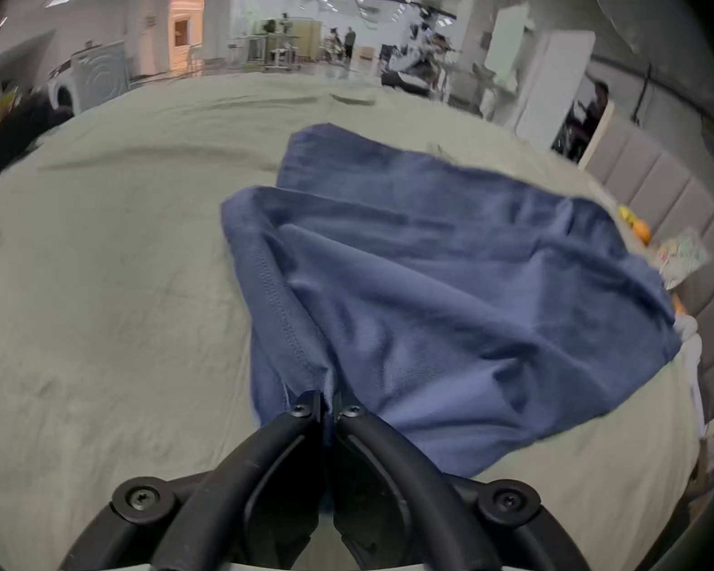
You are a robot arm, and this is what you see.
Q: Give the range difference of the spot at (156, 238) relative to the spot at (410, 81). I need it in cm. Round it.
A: -276 cm
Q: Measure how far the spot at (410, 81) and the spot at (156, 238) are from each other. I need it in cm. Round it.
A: 410 cm
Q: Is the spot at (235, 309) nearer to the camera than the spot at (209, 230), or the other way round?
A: The spot at (235, 309)
